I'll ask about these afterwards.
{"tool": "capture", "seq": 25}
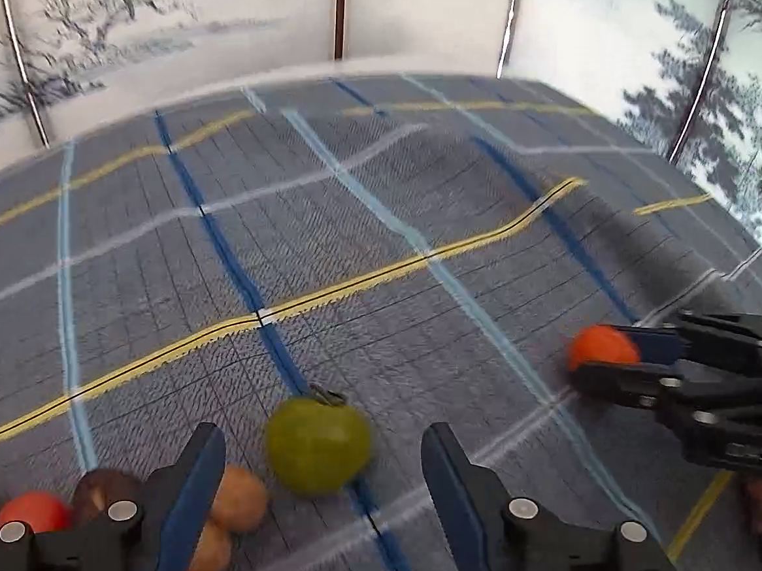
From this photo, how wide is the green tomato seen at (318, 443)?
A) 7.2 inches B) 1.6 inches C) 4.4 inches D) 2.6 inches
B)
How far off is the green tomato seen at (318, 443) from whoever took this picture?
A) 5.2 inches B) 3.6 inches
A)
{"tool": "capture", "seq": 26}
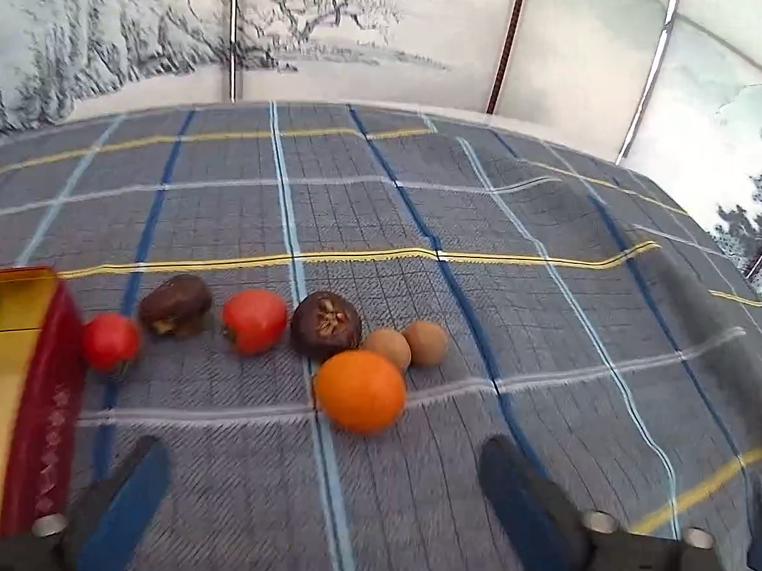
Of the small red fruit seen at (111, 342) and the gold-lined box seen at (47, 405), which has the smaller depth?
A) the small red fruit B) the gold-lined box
B)
